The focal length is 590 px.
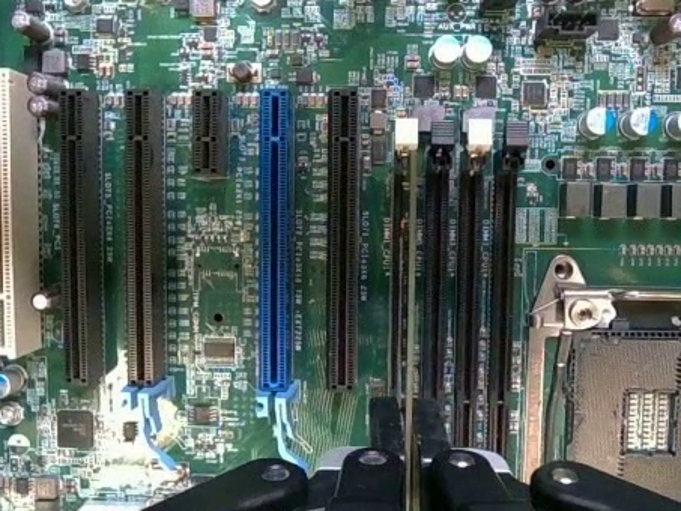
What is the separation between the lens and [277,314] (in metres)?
0.177

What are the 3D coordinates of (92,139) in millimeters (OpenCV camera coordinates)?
(-75, -35, 180)

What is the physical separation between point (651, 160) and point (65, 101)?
17.6cm

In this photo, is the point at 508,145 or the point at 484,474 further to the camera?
the point at 508,145

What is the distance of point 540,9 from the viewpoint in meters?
0.174

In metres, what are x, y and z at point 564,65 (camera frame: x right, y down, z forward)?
(0.067, -0.057, 0.175)

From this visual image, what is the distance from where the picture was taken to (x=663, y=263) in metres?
0.177

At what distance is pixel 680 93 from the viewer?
0.173 meters

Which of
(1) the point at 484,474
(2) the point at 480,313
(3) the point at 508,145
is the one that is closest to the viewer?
(1) the point at 484,474

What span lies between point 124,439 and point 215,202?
0.269 feet

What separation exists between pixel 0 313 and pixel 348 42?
0.131m

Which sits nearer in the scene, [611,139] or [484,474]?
[484,474]

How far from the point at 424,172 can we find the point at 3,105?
4.86 inches

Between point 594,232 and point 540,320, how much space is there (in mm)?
32

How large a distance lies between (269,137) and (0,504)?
0.148 metres

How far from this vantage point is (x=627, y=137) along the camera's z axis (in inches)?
6.88

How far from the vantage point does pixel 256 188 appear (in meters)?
0.183

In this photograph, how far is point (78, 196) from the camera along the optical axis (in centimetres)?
17.6

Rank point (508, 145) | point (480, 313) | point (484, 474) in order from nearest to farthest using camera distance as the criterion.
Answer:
point (484, 474), point (508, 145), point (480, 313)

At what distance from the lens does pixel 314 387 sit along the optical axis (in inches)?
7.35

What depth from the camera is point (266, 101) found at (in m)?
0.172

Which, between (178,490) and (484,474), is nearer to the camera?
(484,474)

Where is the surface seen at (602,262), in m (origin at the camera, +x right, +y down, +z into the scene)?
(0.080, 0.002, 0.178)
